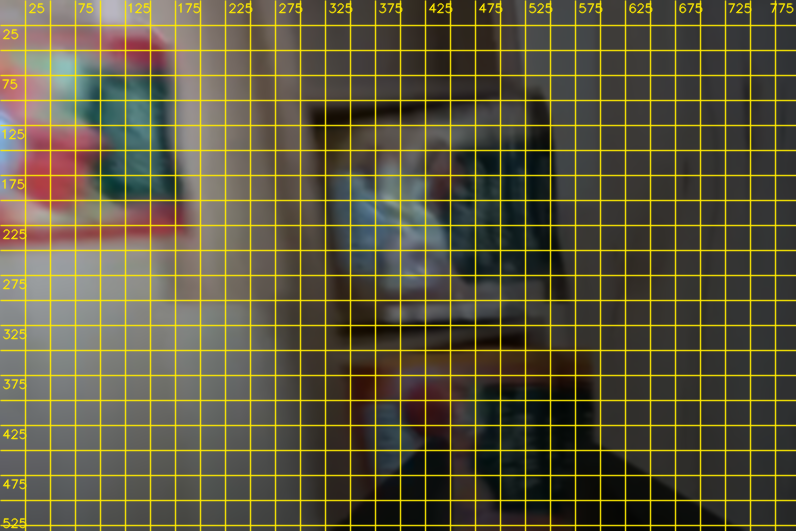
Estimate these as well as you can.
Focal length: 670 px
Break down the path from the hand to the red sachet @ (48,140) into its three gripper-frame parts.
left 13.7 cm, up 4.4 cm, forward 12.2 cm

